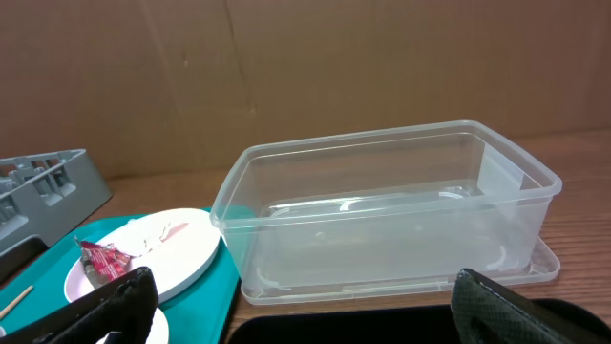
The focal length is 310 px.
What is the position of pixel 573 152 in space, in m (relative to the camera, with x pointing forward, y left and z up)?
(0.498, -0.439, 0.030)

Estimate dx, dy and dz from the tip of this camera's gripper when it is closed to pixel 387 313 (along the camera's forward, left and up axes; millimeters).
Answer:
(146, -66, -77)

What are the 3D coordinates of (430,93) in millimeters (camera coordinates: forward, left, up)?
(558, -230, 140)

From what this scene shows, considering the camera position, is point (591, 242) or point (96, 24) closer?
point (591, 242)

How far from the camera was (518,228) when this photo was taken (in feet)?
0.89

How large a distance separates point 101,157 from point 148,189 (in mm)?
160

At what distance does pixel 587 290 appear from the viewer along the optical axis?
275mm

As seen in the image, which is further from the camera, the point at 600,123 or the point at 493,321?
the point at 600,123

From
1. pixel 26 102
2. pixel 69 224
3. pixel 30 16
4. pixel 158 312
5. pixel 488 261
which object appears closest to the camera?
pixel 158 312

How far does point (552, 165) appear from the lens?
47.2 centimetres

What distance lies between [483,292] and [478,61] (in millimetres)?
561

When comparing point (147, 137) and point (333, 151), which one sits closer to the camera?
point (333, 151)

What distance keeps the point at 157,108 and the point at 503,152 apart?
58.7 centimetres

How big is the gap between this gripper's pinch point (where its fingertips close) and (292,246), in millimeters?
197

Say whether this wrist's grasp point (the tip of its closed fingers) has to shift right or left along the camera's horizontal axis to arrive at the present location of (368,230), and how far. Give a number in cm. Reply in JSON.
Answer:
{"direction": "right", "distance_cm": 5.9}

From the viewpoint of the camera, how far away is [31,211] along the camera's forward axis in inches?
18.06

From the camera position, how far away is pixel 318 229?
0.28 m

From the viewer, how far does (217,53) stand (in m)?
0.55

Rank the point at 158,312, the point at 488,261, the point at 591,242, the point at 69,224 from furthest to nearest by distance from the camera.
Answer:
the point at 69,224 > the point at 591,242 > the point at 488,261 > the point at 158,312

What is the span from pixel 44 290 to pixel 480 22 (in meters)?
0.74

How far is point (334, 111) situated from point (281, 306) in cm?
37.9

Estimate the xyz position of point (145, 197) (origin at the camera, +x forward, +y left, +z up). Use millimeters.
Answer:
(588, 300, -51)

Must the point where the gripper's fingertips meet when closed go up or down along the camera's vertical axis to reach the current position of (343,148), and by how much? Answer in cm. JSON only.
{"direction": "up", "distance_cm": 6.5}

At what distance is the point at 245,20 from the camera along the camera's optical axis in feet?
1.72

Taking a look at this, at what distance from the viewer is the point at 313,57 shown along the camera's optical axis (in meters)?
0.55

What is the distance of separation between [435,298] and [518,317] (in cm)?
25.6

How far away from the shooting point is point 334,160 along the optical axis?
0.43m
